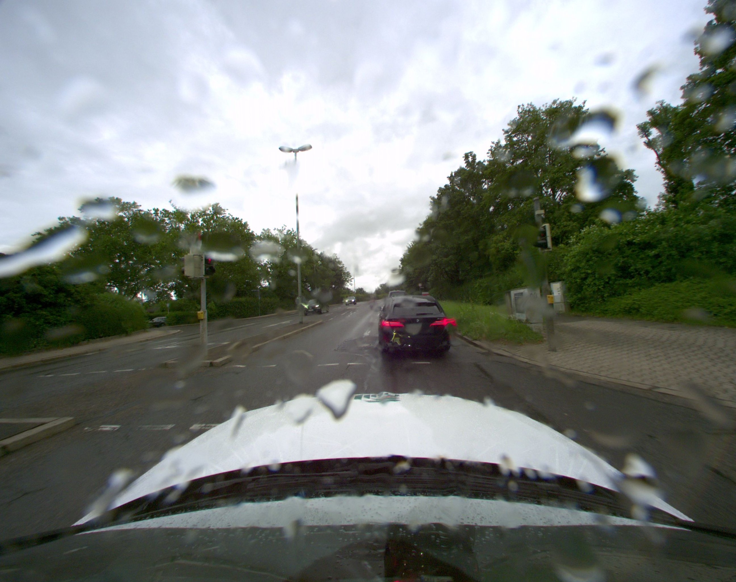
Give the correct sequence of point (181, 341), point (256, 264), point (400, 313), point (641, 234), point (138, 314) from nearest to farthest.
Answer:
1. point (400, 313)
2. point (641, 234)
3. point (181, 341)
4. point (138, 314)
5. point (256, 264)

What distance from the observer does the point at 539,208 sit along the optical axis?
6687mm

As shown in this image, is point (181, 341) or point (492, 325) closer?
point (492, 325)

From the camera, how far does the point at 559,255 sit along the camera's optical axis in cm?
1358

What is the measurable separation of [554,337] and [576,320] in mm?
3710

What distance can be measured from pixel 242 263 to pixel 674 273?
35425 millimetres

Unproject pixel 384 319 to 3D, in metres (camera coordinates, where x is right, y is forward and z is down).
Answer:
(0.26, 6.31, 0.68)

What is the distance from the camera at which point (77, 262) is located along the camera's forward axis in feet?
94.5

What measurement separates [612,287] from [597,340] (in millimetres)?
5514

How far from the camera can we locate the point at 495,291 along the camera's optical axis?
787 inches

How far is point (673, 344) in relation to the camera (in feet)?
19.8

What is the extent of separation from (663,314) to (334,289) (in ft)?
213

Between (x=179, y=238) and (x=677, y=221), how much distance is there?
38.0 metres

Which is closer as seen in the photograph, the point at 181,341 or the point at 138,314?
the point at 181,341

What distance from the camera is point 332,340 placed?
9.62 m

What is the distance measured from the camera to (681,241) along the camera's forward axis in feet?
30.9

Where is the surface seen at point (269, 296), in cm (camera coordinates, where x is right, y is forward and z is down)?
(-1415, 3772, 91)

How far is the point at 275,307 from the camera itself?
121 feet

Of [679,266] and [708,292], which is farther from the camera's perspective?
[679,266]

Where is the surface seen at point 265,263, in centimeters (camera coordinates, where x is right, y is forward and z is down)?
(-1720, 4395, -406)

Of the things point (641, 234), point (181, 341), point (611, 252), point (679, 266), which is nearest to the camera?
point (679, 266)

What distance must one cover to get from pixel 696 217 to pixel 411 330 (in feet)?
40.0

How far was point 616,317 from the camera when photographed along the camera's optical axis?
994cm
